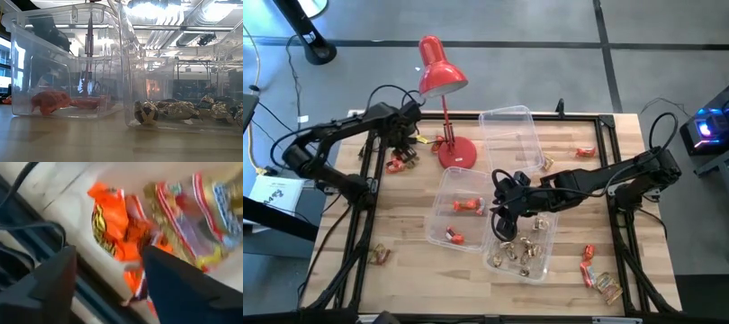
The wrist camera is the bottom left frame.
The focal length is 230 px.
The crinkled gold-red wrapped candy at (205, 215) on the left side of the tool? No.
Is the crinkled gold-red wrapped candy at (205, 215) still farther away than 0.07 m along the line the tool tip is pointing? No.
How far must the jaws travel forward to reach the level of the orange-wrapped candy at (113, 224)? Approx. 4.1 cm.
